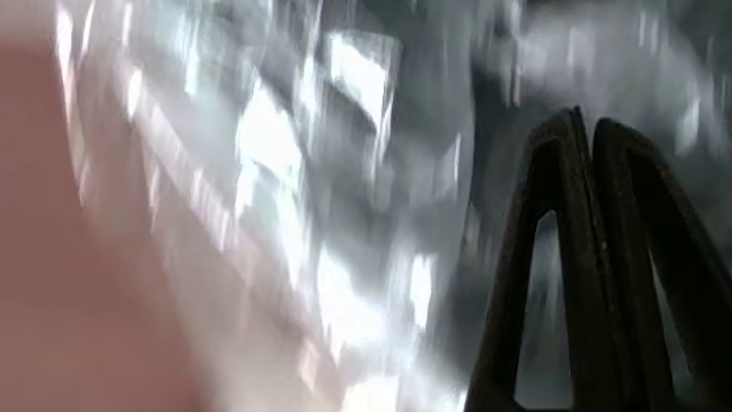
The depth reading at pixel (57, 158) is 0.75 m.
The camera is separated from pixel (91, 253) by 0.78 m.
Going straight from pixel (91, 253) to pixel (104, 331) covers 0.07 m.
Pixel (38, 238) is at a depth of 0.75 m.
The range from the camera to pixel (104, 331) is 0.79 m.
